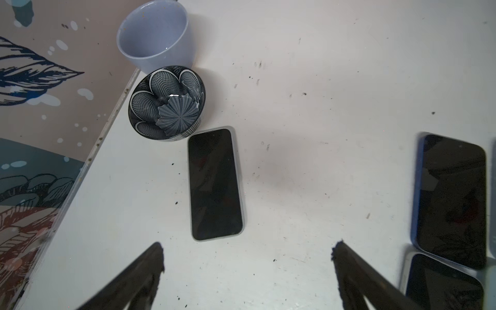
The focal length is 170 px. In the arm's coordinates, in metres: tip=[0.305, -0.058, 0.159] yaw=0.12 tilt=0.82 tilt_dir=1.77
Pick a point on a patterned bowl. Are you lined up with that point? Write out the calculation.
Patterned bowl: at (168, 97)
Where the gripper would land if lowered straight down: (254, 232)
Offset right in the image ≈ -0.140 m
Offset up in the image ≈ 0.194 m
Image right, in the arm's axes = (cos(yaw), sin(yaw)) = (cos(0.12), sin(0.12)) = (0.993, 0.120)
Image up, in the arm's axes = (-sin(yaw), cos(yaw)) = (-0.120, 0.993)
Move = offset right * image right + offset up * image up = -0.140 * (0.993, 0.120) + 0.194 * (-0.120, 0.993) = (-0.162, 0.176) m
Goal = tip + move = (0.305, -0.058) + (-0.162, 0.176) = (0.143, 0.118) m
Length of the move = sqrt((-0.162)^2 + 0.176^2) = 0.239 m
Lined up (within 0.02 m)? 0.239 >= 0.02, so no
